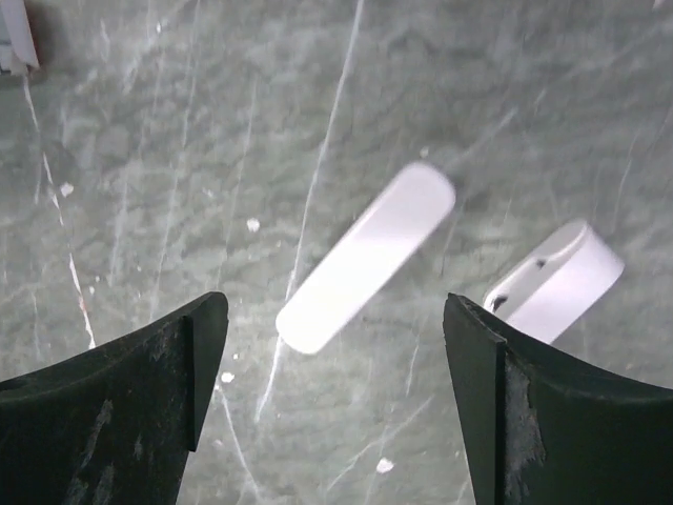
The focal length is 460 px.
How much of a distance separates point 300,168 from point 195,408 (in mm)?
140

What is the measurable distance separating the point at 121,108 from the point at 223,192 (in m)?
0.071

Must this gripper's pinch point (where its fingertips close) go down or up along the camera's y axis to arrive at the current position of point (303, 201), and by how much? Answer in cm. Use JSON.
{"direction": "up", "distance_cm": 4.5}

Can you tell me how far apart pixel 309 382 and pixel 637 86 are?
22.4 centimetres

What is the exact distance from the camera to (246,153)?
0.241 m

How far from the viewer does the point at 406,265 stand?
0.239 meters

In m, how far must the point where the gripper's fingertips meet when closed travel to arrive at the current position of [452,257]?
0.105

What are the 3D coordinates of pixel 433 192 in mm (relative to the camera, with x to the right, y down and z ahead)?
(41, -25, 191)

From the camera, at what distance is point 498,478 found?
9.6 cm

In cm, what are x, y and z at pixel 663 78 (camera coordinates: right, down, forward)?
(14.6, -7.8, 19.7)

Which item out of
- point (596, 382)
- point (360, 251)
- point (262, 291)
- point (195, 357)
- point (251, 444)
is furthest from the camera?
point (251, 444)

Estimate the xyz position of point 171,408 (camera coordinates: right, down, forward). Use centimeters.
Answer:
(-4.0, 3.8, 11.3)

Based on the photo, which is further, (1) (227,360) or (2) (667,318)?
(1) (227,360)

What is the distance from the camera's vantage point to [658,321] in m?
0.221

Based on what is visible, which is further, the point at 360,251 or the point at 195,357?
the point at 360,251

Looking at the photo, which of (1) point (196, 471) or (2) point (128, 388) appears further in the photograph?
(1) point (196, 471)

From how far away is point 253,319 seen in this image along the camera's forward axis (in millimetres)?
263

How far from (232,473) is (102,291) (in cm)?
13.9

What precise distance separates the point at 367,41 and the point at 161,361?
6.95 inches

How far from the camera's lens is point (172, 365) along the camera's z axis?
115 millimetres

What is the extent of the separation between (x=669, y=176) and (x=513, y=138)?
2.90 inches

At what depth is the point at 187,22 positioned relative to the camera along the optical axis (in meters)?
0.231

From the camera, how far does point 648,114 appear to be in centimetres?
20.2

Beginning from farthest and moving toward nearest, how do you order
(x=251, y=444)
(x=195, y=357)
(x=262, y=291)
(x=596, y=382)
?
(x=251, y=444)
(x=262, y=291)
(x=195, y=357)
(x=596, y=382)

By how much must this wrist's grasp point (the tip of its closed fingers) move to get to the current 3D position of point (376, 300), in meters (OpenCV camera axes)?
(0.022, 0.008, 0.097)

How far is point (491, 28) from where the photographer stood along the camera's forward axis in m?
0.206

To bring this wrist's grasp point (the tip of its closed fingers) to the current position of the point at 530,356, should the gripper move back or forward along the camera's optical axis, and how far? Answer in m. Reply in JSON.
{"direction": "back", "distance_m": 0.059}
